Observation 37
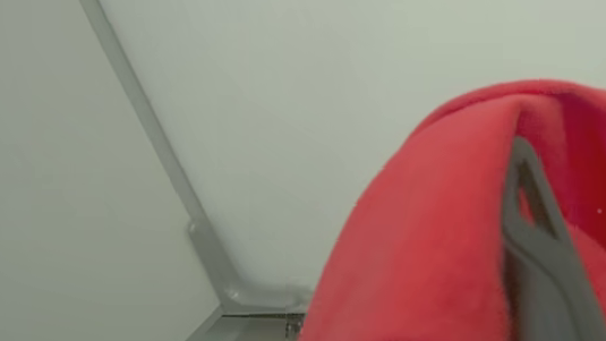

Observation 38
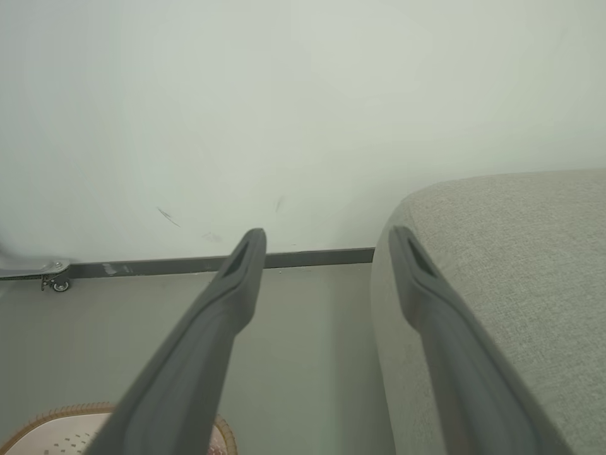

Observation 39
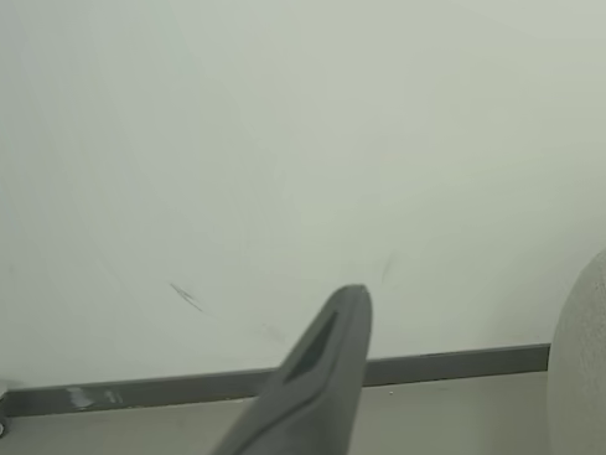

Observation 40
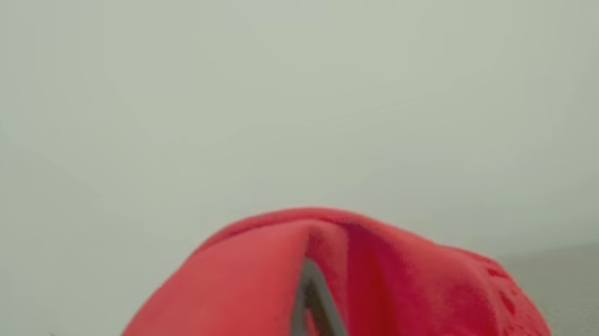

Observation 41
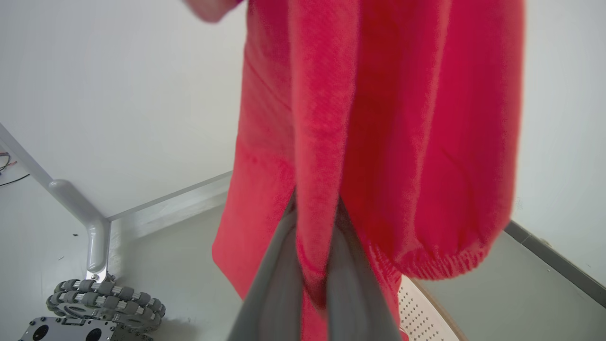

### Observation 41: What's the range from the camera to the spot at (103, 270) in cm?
60.6

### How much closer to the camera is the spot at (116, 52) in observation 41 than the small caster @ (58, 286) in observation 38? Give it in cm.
35.0

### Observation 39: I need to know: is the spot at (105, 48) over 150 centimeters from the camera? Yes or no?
no

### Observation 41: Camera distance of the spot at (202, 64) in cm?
52.6

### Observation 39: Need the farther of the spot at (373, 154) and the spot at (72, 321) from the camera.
spot at (72, 321)

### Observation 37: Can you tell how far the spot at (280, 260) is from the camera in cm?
108.8

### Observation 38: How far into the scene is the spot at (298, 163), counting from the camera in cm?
66.5

